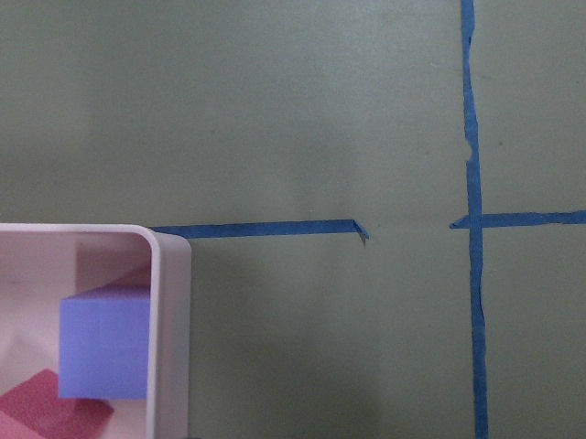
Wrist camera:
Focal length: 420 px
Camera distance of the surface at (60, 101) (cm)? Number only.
31.9
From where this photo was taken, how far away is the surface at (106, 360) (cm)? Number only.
25.4
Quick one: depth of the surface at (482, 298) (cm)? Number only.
31.5
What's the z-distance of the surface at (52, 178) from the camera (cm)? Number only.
31.9
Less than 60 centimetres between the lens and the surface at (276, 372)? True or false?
True.
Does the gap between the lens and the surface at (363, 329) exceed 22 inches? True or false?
False.
